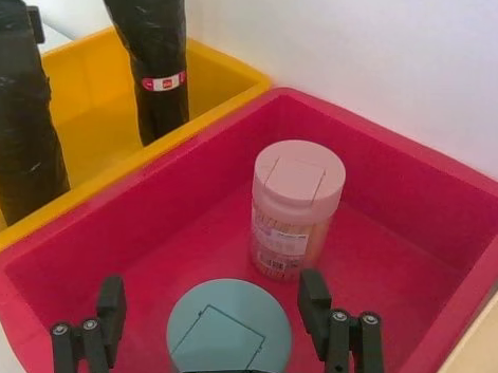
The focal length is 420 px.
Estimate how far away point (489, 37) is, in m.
0.209
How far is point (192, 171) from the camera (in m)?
0.273
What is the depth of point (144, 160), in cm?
25.2
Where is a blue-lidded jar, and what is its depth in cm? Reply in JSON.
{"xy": [227, 334], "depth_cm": 15.9}
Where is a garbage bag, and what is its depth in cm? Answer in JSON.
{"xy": [4, 117], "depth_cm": 21.9}
